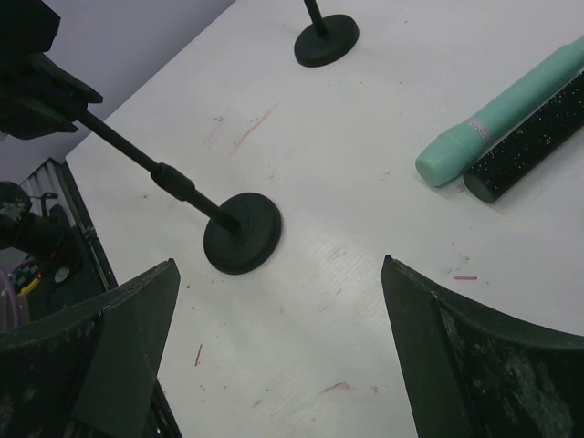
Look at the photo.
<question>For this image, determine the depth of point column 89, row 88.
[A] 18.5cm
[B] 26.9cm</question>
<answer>B</answer>
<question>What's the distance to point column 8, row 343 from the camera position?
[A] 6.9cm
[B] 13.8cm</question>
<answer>A</answer>
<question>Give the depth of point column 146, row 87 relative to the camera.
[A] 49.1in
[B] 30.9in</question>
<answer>B</answer>
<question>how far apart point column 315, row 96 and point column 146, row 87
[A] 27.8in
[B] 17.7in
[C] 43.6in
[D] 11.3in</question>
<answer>B</answer>
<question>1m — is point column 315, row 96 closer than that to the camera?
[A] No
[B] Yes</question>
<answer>B</answer>
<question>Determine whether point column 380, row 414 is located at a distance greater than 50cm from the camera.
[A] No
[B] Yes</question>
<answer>A</answer>
